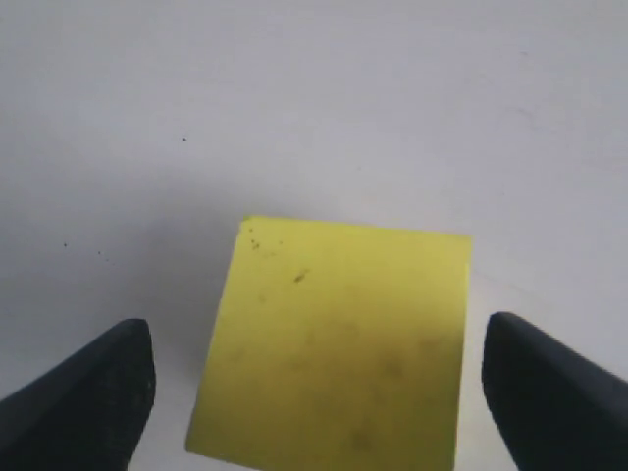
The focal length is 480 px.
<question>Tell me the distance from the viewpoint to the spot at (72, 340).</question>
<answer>about 20.5 cm</answer>
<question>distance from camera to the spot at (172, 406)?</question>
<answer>about 18.4 cm</answer>
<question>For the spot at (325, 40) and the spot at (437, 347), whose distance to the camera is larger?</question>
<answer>the spot at (325, 40)</answer>
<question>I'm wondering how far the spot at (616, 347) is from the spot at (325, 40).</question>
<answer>about 17.1 cm</answer>
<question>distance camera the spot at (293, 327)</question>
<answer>about 11.6 cm</answer>
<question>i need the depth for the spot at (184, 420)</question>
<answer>about 18.1 cm</answer>
